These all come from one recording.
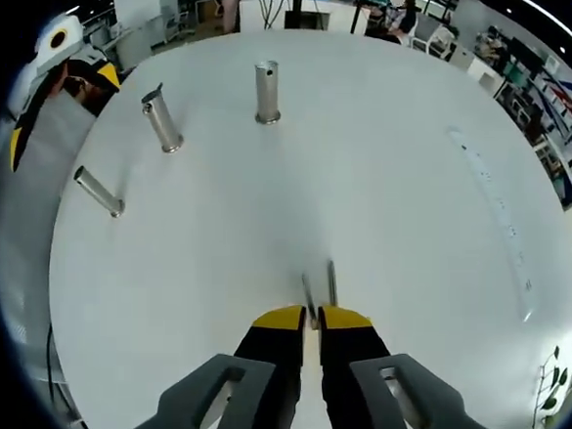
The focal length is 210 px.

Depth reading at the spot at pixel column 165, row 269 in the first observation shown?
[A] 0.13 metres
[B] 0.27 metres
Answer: A
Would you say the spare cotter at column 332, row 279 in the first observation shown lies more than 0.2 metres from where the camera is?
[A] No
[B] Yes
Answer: A
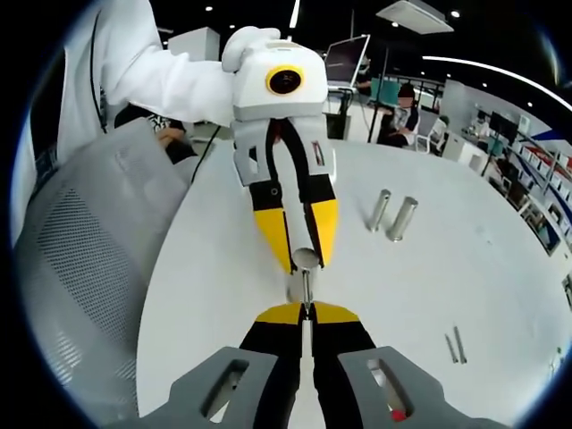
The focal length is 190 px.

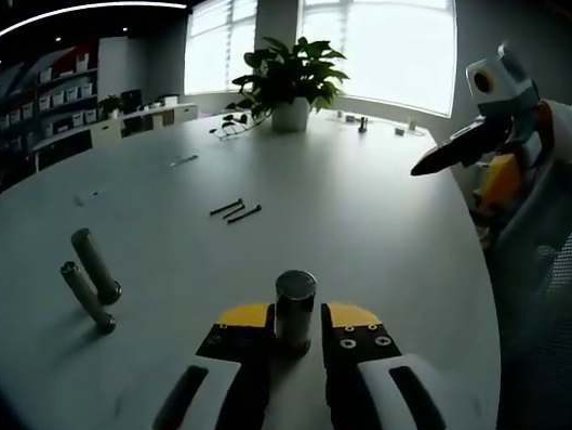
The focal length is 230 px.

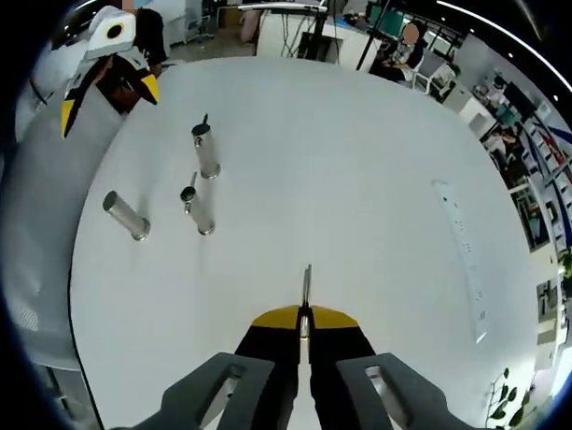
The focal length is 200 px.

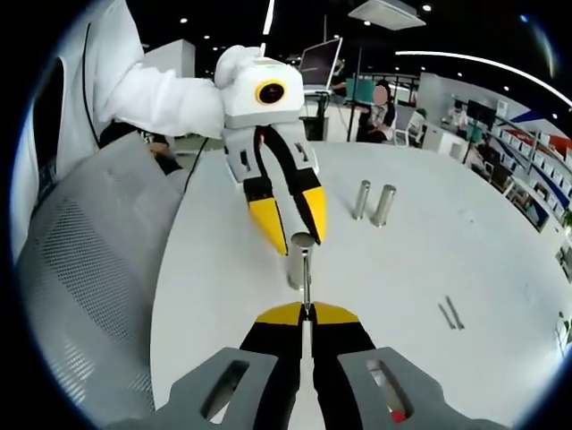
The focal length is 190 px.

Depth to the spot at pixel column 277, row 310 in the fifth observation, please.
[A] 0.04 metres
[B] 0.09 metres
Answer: B
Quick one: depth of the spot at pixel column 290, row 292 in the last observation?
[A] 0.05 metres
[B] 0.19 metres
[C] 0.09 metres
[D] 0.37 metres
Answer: B
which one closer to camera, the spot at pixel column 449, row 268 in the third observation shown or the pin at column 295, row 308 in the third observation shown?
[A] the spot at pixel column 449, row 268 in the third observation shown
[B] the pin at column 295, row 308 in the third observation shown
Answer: B
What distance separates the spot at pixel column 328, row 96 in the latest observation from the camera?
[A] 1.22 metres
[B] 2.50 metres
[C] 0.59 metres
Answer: C
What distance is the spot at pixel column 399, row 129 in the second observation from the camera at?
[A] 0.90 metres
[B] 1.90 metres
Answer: B
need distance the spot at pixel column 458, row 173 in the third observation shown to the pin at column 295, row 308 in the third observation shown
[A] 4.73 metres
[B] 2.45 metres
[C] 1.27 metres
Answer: B
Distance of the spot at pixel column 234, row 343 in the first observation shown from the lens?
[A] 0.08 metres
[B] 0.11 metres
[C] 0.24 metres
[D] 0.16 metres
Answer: B
